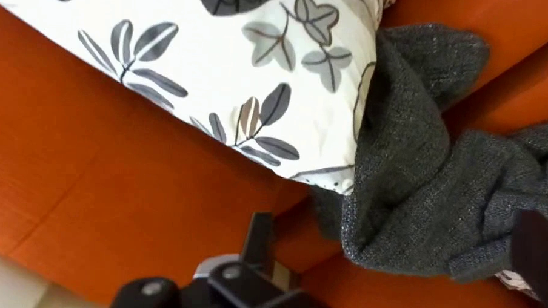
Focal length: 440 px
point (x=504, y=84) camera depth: 0.509 meters
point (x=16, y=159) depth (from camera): 0.409 meters
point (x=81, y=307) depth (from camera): 0.460 meters
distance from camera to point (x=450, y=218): 0.488 meters
